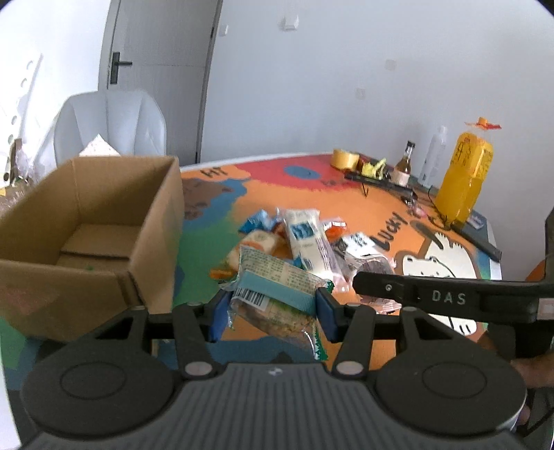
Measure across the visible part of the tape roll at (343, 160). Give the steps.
Real size ≈ 7.7 cm
Edge pixels: (331, 157), (357, 164)
Apparent size = √((357 - 331)² + (164 - 157)²) = 27 px
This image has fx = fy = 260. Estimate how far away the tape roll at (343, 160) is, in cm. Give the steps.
Distance from the camera = focal length × real size / apparent size = 260 × 7.7 / 27 = 74.1 cm
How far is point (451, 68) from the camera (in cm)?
66.7
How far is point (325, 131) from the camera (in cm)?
119.9
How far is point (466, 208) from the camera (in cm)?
54.9
